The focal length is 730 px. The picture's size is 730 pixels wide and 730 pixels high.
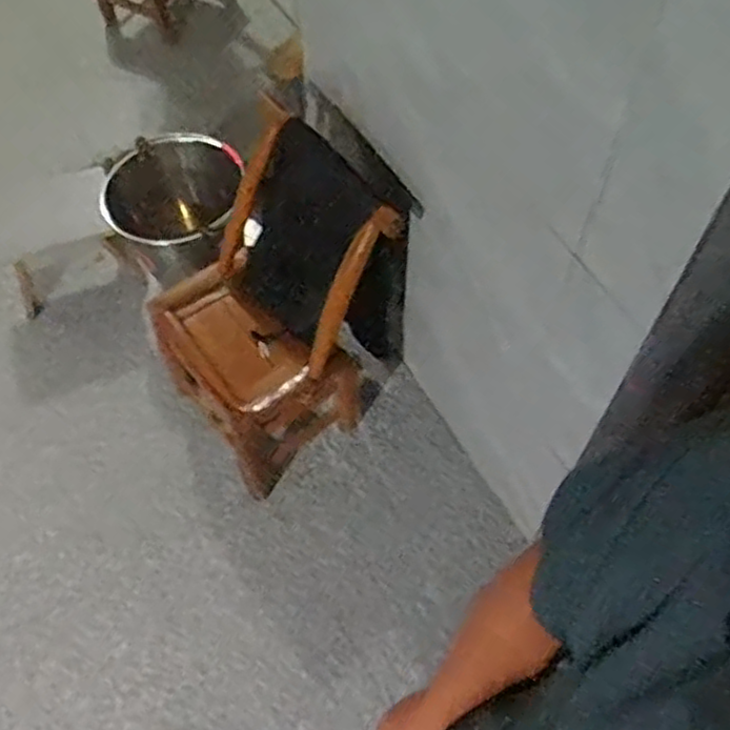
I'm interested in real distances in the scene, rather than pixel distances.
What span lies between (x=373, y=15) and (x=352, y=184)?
0.977ft

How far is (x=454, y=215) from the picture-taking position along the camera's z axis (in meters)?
1.122

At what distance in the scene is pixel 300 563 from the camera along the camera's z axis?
1518mm

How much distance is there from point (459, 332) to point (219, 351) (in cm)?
48.0

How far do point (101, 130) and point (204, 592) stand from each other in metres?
1.403

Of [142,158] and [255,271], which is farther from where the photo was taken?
[142,158]

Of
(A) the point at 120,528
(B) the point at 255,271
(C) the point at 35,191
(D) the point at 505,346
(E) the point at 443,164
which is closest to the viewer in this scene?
(E) the point at 443,164

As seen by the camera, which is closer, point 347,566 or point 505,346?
point 505,346

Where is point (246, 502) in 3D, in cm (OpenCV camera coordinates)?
(-25.7, 29.8, 158.7)

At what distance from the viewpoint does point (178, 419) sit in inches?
66.59

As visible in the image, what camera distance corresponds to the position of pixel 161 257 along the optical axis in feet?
5.540

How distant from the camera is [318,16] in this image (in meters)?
1.210

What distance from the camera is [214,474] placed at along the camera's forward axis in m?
1.622

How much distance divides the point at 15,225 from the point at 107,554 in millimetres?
1011

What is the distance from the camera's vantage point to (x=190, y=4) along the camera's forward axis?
2249mm

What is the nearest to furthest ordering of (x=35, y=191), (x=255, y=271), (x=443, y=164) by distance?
(x=443, y=164)
(x=255, y=271)
(x=35, y=191)

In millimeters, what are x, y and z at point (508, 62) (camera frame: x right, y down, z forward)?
(161, -339, 820)

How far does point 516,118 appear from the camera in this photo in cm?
85.4

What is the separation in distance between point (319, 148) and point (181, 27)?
131.2cm

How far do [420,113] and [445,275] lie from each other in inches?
11.70

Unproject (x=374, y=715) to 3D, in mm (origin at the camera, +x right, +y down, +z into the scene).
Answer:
(19, 650, 1354)

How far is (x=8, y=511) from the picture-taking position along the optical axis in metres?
1.631

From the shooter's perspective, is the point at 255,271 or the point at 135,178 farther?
the point at 135,178
